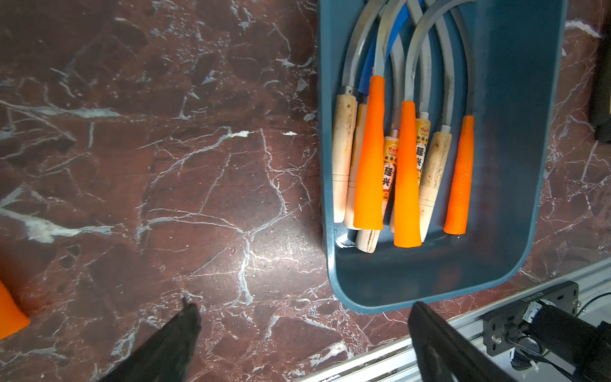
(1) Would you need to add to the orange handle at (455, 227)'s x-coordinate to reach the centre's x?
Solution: no
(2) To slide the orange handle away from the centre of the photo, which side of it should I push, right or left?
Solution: left
